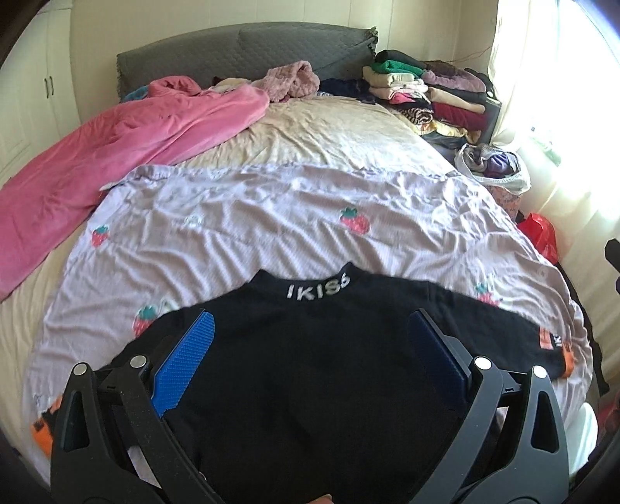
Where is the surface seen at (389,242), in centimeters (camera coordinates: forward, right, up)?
(41.6, 14.4, 0.8)

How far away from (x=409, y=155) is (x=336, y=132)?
0.962ft

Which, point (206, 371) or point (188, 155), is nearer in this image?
point (206, 371)

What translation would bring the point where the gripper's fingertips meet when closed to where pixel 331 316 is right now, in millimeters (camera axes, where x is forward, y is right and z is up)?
(177, 29, -57)

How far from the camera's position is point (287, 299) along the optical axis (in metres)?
0.319

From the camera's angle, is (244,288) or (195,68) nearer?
(244,288)

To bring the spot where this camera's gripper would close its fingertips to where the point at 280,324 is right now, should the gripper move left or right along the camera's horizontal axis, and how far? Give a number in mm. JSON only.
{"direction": "left", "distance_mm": 37}

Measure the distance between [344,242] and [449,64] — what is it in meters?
1.934

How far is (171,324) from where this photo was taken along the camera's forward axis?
26.5 centimetres

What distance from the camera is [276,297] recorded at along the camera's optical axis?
31.7 cm

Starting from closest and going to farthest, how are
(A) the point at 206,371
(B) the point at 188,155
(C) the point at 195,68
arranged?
1. (A) the point at 206,371
2. (B) the point at 188,155
3. (C) the point at 195,68

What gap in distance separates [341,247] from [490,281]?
12.03 inches

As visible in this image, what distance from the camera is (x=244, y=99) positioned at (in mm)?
853

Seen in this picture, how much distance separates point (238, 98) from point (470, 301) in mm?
1050

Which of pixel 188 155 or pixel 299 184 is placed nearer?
pixel 299 184

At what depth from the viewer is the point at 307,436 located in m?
0.198

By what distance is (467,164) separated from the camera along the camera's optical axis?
121.1 cm

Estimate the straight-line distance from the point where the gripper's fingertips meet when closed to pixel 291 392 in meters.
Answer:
0.163

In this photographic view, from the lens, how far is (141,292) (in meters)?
0.307

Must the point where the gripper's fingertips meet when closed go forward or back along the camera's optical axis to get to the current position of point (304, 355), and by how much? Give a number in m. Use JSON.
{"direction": "forward", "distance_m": 0.136}

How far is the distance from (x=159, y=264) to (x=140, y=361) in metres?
0.339

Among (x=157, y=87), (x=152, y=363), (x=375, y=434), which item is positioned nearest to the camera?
(x=152, y=363)

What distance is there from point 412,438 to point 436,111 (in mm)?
1757

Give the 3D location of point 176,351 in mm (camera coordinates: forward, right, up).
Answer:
(75, -51, -40)

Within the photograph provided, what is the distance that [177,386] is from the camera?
0.070m

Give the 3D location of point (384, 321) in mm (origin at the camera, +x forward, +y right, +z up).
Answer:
(302, 102, -100)

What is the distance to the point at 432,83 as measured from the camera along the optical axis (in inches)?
47.72
